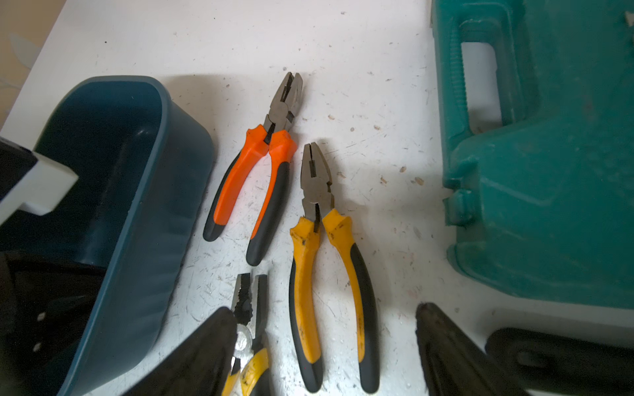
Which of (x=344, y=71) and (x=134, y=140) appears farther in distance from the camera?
(x=134, y=140)

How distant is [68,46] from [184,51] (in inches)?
11.76

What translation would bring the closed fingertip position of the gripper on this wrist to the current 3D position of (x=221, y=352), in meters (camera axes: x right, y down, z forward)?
(-0.039, 0.006, -0.010)

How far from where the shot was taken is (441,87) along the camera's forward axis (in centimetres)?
14.5

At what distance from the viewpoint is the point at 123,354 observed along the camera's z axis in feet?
0.563

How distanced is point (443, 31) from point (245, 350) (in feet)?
0.820

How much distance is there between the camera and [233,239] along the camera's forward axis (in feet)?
0.672

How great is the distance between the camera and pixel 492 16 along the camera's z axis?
5.85 inches

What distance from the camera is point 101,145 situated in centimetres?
25.6

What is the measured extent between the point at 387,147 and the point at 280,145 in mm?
90

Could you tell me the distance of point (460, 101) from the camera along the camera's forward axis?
5.31 inches

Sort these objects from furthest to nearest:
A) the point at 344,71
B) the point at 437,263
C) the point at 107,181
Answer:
the point at 107,181, the point at 344,71, the point at 437,263

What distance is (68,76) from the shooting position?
0.362m

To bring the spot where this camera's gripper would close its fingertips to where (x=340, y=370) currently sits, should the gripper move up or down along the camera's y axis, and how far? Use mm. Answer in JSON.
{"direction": "down", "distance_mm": 64}

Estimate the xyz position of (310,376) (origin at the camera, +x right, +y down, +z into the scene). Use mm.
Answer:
(-7, 112, 146)

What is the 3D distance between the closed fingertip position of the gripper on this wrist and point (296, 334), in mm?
71

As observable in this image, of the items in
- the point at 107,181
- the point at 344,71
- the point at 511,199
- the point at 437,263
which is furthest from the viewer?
the point at 107,181

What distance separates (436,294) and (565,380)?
6.5 centimetres

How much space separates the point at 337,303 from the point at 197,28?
35.9 centimetres

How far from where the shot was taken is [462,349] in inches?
2.52

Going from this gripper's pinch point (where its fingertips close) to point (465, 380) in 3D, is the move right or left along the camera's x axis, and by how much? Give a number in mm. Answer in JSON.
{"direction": "right", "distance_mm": 38}

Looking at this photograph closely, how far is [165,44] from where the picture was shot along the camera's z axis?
308 millimetres

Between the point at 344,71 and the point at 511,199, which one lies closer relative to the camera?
the point at 511,199

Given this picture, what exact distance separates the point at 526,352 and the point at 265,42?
0.328 meters

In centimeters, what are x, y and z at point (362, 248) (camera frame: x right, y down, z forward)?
(3.2, 3.9, 17.0)

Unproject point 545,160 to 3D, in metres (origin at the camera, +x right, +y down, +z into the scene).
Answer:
(0.105, -0.015, 0.103)
